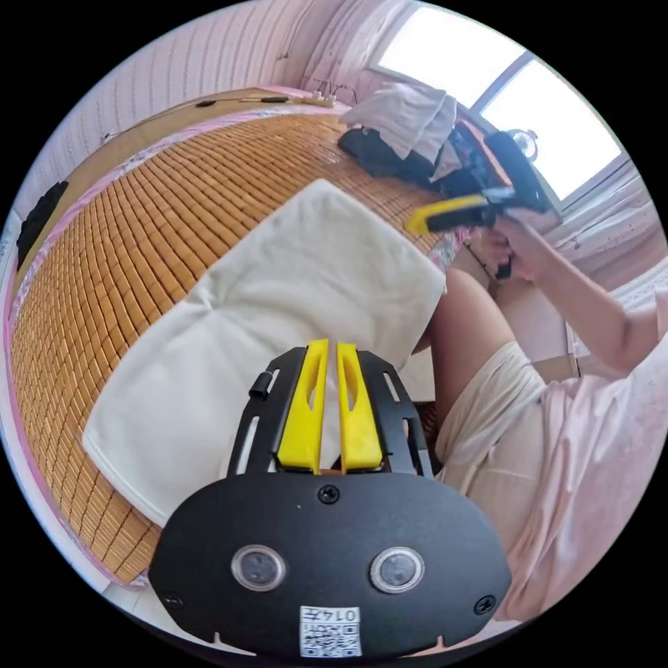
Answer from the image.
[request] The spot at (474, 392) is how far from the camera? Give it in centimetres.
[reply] 33.7 centimetres.
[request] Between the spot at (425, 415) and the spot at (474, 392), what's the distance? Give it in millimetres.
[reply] 213 millimetres.
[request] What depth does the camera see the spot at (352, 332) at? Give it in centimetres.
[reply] 31.4 centimetres.
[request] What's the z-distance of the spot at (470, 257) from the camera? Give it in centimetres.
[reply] 174.9 centimetres.
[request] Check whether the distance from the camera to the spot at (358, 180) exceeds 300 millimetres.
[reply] Yes.
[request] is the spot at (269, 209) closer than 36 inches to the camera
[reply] Yes.
